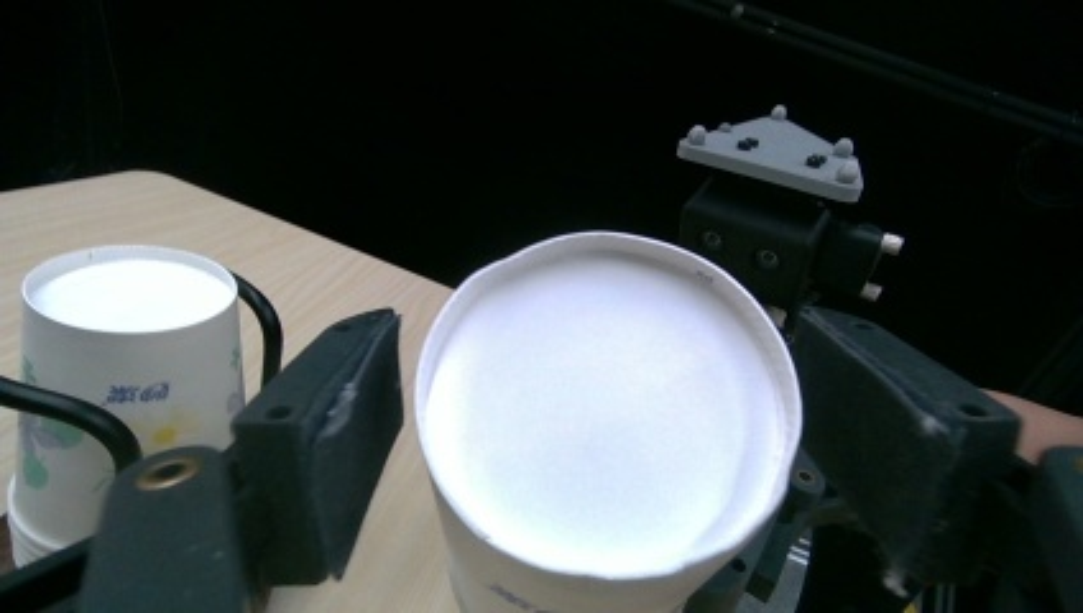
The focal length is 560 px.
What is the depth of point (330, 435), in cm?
7.0
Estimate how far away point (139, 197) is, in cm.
50.5
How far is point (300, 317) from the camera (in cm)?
42.5
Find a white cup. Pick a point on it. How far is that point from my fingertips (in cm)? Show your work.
Where the fingertips would meet: pixel (589, 343), depth ≈ 11.4 cm
White cup: pixel (606, 402), depth ≈ 7.4 cm
Ahead = object depth - fingertip depth = 7.4 - 11.4 = -4.0 cm
Right of the fingertips ≈ -0.1 cm
Down from the fingertips ≈ 0.5 cm
Total distance = √(ahead² + right² + down²) = √((-4.0)² + (-0.1)² + 0.5²) = 4.0 cm
